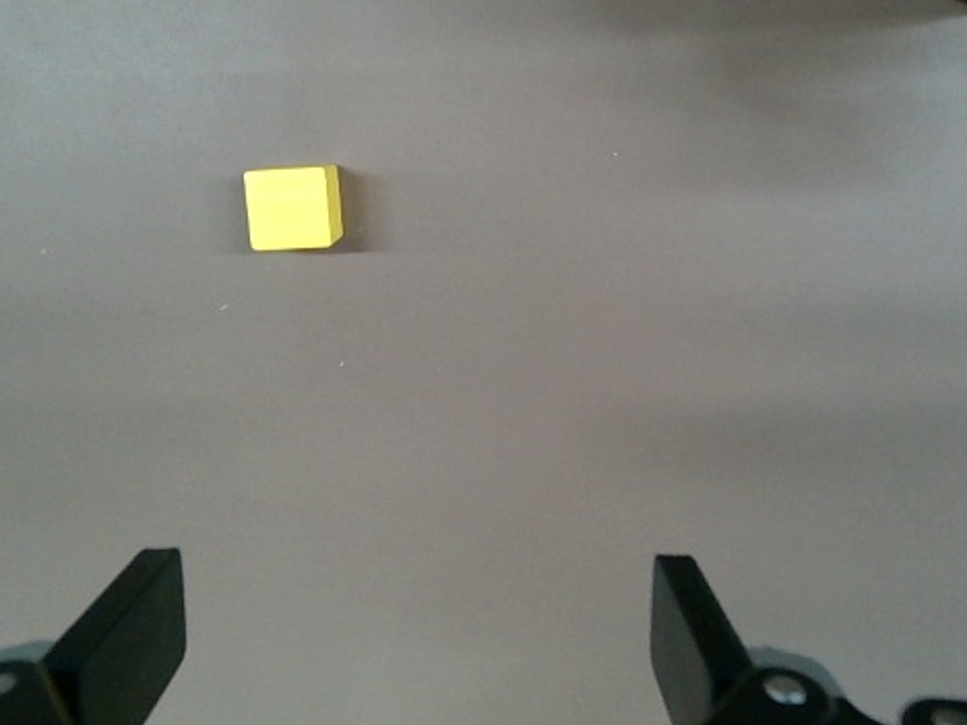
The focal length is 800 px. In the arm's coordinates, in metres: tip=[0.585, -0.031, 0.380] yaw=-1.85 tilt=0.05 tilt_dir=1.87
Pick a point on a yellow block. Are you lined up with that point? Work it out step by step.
Yellow block: pixel (292, 199)
Spot straight below the gripper: (481, 291)
Error right in the picture ≈ -0.112 m
Error up in the picture ≈ 0.066 m
Picture right, in the arm's axes = (cos(yaw), sin(yaw)) = (cos(-1.85), sin(-1.85)) = (-0.276, -0.961)
Picture up, in the arm's axes = (-sin(yaw), cos(yaw)) = (0.961, -0.276)
Move = error right · picture right + error up · picture up = -0.112 · (-0.276, -0.961) + 0.066 · (0.961, -0.276) = (0.094, 0.089) m
New position = tip + move = (0.585, -0.031) + (0.094, 0.089) = (0.679, 0.058) m
Distance to move = √(0.094² + 0.089²) = 0.129 m
Lined up (within 0.02 m)? 0.129 ≥ 0.02, so no
